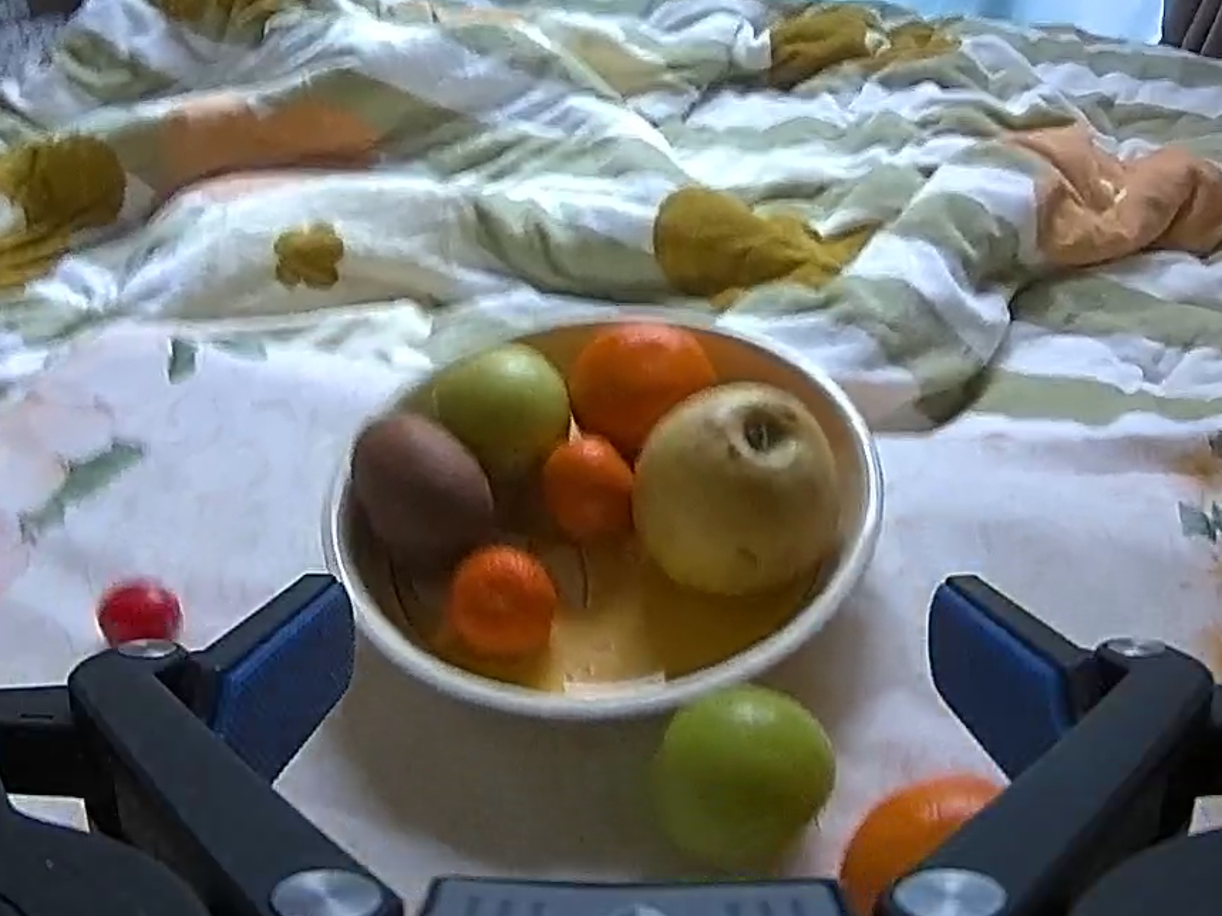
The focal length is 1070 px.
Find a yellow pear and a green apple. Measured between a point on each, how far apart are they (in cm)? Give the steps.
Yellow pear: pixel (740, 488), depth ≈ 33.1 cm
Green apple: pixel (740, 774), depth ≈ 26.6 cm
Offset in the image plane ≈ 7.0 cm
Depth offset = 33.1 − 26.6 = 6.5 cm
Total distance = √(offset in the image plane² + depth offset²) = √(7.0² + 6.5²) = 9.6 cm
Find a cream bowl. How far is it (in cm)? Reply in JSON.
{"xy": [840, 561], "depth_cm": 34.0}
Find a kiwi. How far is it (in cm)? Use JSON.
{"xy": [420, 490], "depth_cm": 35.1}
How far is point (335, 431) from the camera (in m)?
0.46
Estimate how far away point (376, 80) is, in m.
1.00
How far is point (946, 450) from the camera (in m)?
0.43
